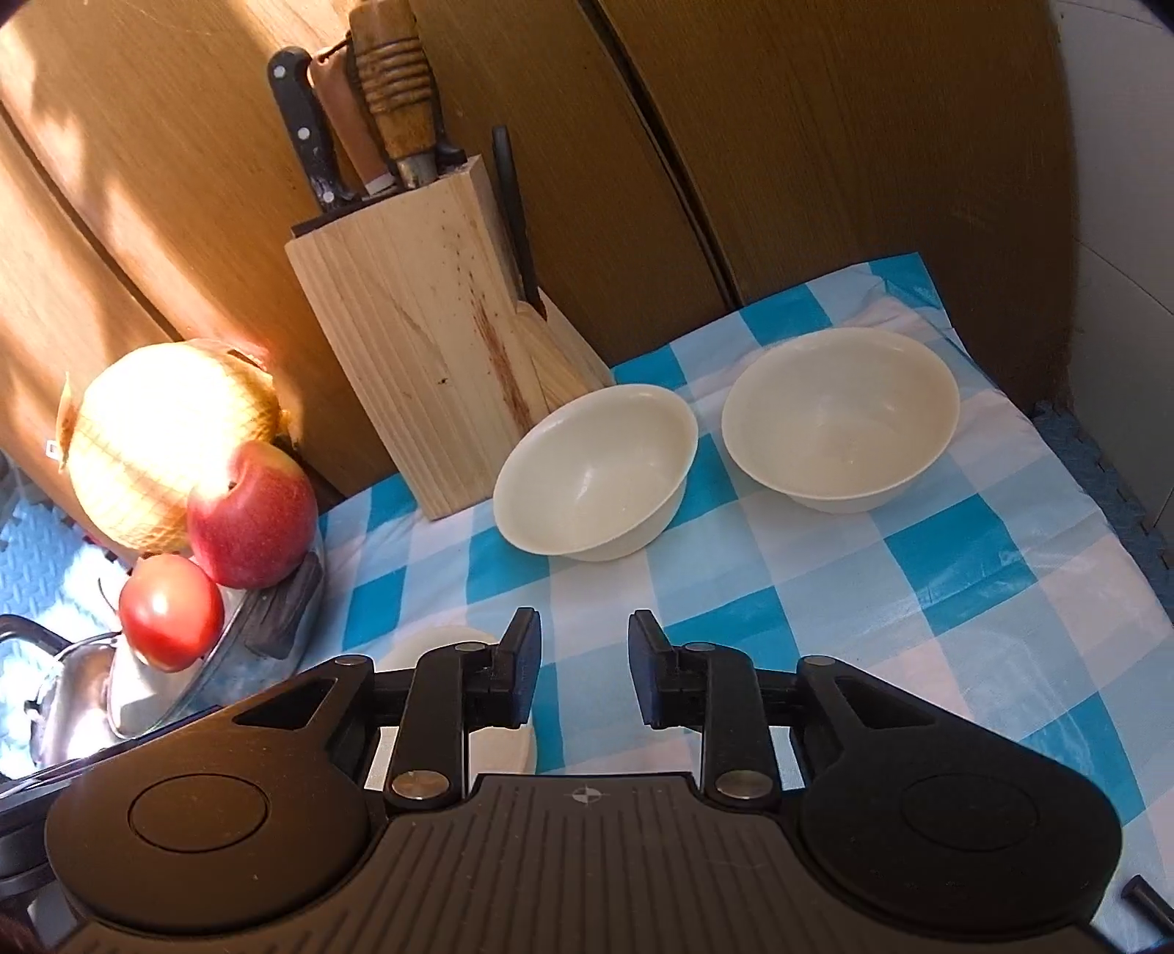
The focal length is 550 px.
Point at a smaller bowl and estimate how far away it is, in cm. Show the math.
Pixel: (593, 481)
Endpoints: (570, 556), (618, 385)
Apparent size = sqrt((618 - 570)^2 + (556 - 385)^2) = 178 px
True size ≈ 10.3 cm
Depth = focal length * true size / apparent size = 550 * 10.3 / 178 = 31.8 cm
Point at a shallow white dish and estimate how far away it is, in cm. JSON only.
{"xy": [837, 415], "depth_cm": 27.0}
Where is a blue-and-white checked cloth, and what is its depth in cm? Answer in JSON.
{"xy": [988, 591], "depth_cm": 18.4}
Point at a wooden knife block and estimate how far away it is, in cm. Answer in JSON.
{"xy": [409, 282], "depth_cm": 27.1}
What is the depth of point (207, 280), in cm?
31.2
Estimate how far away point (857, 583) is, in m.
0.220
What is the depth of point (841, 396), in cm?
26.7
